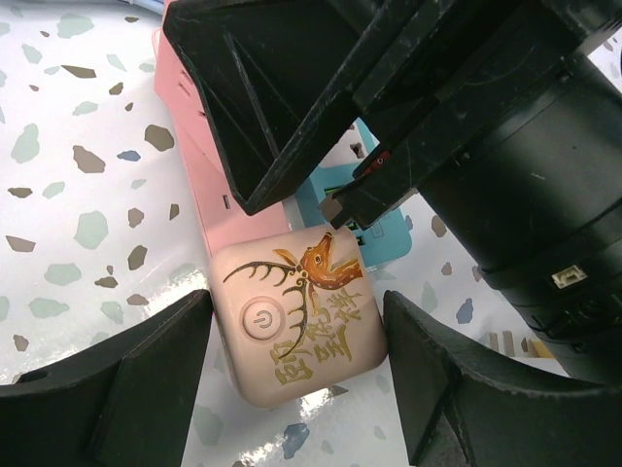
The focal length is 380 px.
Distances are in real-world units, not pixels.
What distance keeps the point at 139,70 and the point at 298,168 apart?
18.9 centimetres

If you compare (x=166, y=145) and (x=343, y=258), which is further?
(x=166, y=145)

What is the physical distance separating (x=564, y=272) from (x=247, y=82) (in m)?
0.099

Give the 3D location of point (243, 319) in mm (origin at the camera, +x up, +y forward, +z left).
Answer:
(-27, 123, 24)

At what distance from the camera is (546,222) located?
89 mm

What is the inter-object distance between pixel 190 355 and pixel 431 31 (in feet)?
0.371

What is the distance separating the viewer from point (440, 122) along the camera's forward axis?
8.6 centimetres

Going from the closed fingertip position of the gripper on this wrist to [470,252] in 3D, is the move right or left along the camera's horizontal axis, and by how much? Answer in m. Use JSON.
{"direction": "right", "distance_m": 0.053}

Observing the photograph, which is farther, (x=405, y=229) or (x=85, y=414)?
(x=405, y=229)

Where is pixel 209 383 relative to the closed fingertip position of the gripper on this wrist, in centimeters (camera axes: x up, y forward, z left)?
(-5.1, 4.6, 4.7)

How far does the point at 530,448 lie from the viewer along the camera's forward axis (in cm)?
5.5

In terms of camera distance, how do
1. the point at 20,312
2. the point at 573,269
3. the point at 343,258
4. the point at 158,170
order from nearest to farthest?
the point at 573,269 < the point at 343,258 < the point at 20,312 < the point at 158,170

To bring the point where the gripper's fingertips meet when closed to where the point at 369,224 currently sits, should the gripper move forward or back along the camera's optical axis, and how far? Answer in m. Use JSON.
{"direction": "back", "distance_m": 0.038}

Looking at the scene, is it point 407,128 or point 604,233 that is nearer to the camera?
point 604,233

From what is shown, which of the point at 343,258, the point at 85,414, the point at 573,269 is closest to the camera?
the point at 85,414

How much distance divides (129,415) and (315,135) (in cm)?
7.6

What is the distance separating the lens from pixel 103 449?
0.240 ft

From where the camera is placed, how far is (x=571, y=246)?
0.088m

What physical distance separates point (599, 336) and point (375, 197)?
0.214 ft

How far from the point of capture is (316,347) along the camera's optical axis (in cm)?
12.6

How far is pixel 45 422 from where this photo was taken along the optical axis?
0.057m

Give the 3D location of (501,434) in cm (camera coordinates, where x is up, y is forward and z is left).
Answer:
(-3.0, 5.7, -2.8)

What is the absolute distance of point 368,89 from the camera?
0.074 m

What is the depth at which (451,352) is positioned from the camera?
0.282 feet

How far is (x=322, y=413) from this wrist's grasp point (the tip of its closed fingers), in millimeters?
93

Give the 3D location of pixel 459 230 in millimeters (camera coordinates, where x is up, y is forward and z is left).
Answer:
(2, 108, -41)

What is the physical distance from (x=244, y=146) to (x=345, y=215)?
0.040 metres
